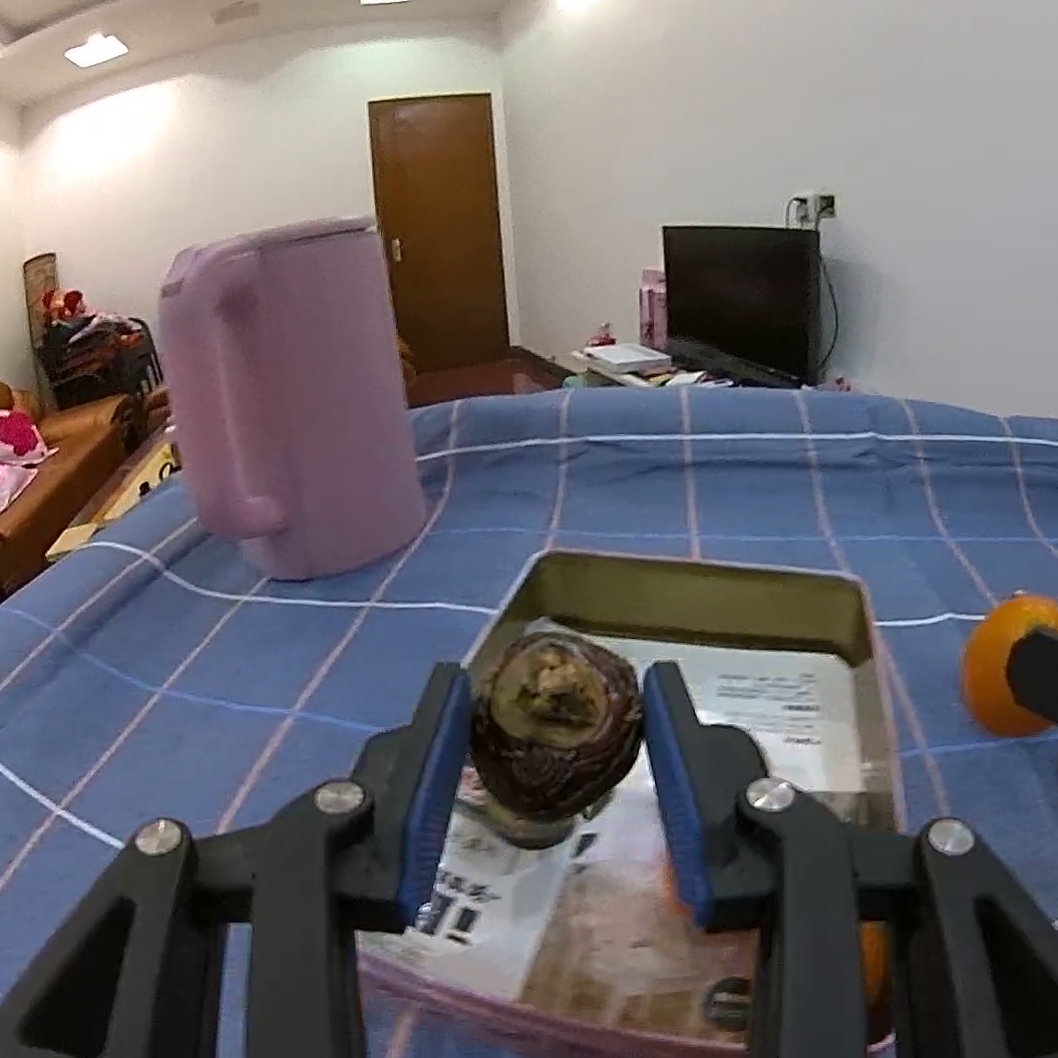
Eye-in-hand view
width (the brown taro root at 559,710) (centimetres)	3
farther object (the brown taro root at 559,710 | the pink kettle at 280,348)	pink kettle
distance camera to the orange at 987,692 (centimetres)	12
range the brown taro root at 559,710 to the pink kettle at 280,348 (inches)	11
